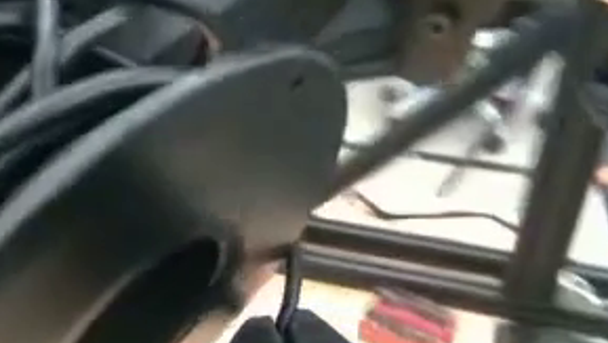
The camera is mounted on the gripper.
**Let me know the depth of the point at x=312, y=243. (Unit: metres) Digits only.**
0.603

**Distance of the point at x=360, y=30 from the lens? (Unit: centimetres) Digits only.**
12.9

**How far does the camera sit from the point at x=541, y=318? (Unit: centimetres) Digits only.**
53.1

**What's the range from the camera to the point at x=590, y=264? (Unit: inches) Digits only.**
22.2

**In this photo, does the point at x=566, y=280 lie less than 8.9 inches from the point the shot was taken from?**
No

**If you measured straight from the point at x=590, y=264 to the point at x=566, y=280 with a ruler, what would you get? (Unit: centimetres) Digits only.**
3.6

